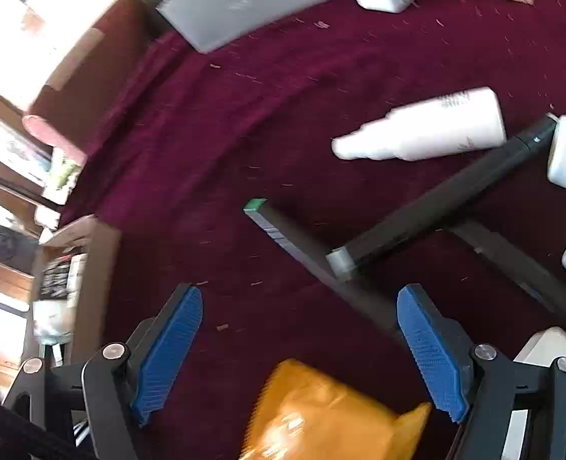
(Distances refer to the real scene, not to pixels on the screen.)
How far do you reckon the point at x=235, y=178 is from the point at x=349, y=341? -> I get 15.1 centimetres.
Tell me the distance between the point at x=295, y=135 and the point at x=399, y=28. -> About 13.6 centimetres, straight-line.
For this image, determine the depth of the point at x=278, y=66. -> Looks like 27.4 centimetres.
camera to the point at x=372, y=380 distance pls -> Maybe 13.3 centimetres.
Tell which is farther away: the point at x=349, y=341 or the point at x=399, y=28. -> I'd go with the point at x=399, y=28.
